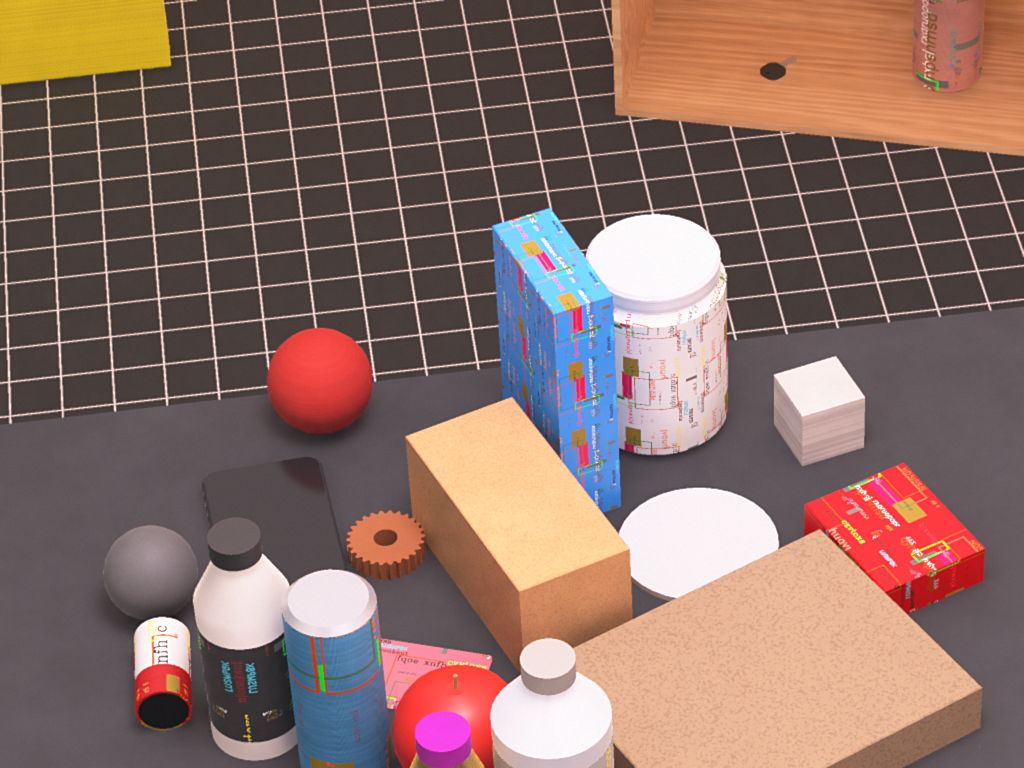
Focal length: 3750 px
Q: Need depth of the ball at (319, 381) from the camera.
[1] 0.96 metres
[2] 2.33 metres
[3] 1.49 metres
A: [2]
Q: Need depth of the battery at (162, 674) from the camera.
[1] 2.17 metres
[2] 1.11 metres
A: [1]
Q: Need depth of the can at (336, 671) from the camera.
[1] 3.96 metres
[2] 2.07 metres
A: [2]
